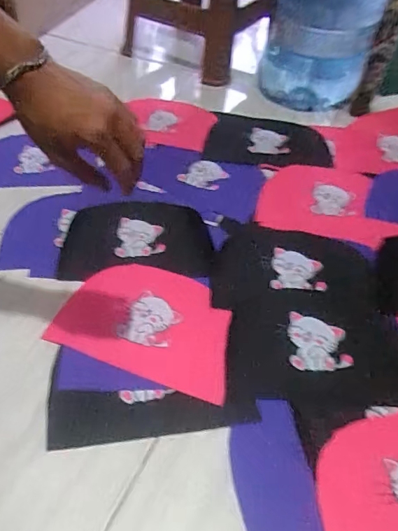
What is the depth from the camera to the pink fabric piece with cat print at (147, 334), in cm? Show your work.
Opposite edges: (45, 330), (225, 401)
Actual span across the view ≈ 31.0 cm
Span in the image = sqrt((225 - 45)^2 + (401 - 330)^2) = 193 px
Focal length ≈ 440 px
Depth = focal length * actual span / span in the image = 440 * 31.0 / 193 = 70.7 cm
